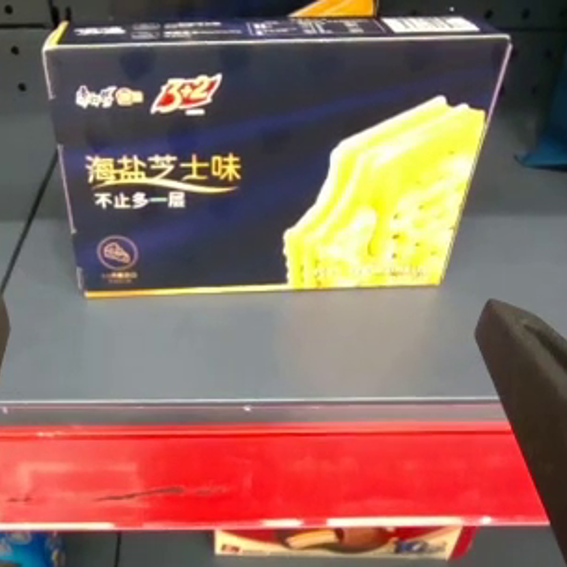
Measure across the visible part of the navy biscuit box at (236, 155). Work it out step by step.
Physical span ≈ 16.6 cm
Edges: (60, 161), (477, 148)
Span in the image = √((477 - 60)² + (161 - 148)²) = 417 px
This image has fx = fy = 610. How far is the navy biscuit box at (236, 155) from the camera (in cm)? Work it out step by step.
Depth = focal length × physical span / span in the image = 610 × 16.6 / 417 = 24.3 cm
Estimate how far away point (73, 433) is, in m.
0.222
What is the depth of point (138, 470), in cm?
22.5
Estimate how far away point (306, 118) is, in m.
0.235
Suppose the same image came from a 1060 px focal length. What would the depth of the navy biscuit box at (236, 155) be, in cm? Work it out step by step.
Depth = focal length × physical span / span in the image = 1060 × 16.6 / 417 = 42.2 cm
